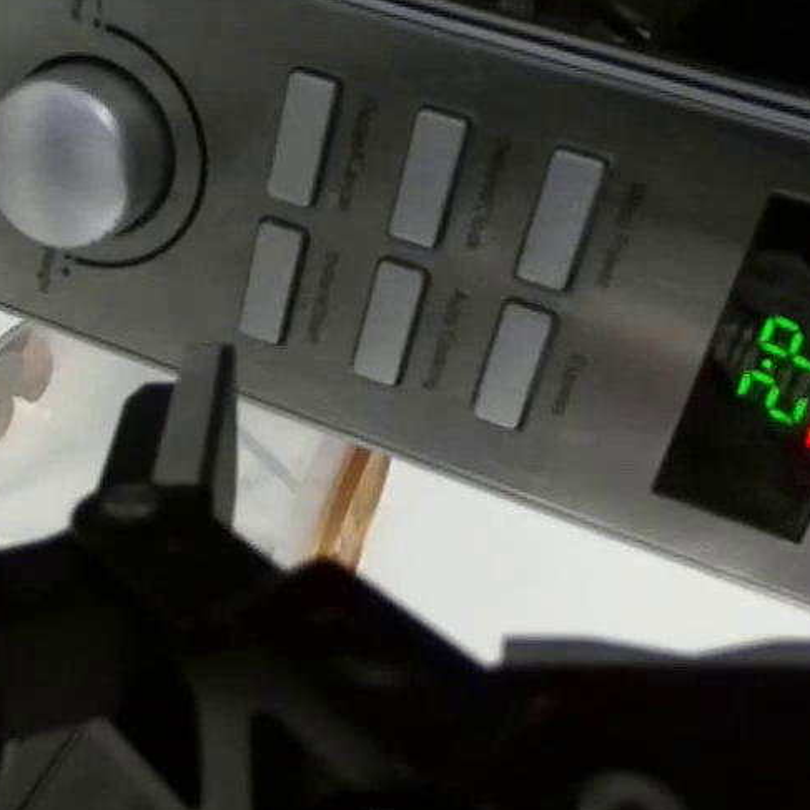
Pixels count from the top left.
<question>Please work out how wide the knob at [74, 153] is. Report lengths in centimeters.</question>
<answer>Around 3.6 centimeters, I'd say.</answer>
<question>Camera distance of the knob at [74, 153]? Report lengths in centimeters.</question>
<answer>Approximately 21.1 centimeters.</answer>
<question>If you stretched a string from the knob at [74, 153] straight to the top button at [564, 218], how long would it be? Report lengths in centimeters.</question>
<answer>It's about 8.4 centimeters.</answer>
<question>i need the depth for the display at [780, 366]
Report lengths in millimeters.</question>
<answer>It's roughly 192 millimeters from the lens.</answer>
